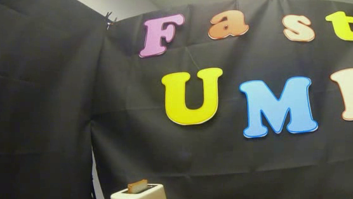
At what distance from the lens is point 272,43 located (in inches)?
39.05

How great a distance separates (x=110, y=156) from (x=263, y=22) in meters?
1.269

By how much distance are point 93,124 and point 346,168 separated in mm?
1487

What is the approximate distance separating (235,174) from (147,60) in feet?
3.080

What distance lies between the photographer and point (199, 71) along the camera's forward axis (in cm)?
111.1

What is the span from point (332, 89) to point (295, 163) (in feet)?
1.393

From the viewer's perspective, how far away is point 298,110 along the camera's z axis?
79.0 cm

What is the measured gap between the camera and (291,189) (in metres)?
0.687

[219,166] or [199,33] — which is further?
[199,33]

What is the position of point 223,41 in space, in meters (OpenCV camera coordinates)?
(0.239, -0.377, 1.120)

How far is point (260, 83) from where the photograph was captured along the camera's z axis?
92.8 cm

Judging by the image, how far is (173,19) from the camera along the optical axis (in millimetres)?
1387

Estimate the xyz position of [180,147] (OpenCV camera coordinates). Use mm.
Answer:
(14, 272, 1024)

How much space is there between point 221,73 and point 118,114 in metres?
0.683

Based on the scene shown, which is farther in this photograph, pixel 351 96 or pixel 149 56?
pixel 149 56

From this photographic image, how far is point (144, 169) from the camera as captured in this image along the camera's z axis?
3.604ft

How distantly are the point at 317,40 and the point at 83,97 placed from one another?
146.3 centimetres

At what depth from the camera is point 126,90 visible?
1.315 meters

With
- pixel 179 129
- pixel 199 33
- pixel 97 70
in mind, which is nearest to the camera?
pixel 179 129

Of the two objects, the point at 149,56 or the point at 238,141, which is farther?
the point at 149,56

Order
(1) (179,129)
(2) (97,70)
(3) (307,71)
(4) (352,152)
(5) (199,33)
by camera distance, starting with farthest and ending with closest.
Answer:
(2) (97,70) > (5) (199,33) > (1) (179,129) > (3) (307,71) > (4) (352,152)

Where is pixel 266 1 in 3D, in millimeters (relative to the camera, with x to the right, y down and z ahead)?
(481, -743, 1112)

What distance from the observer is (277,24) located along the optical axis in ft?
3.339
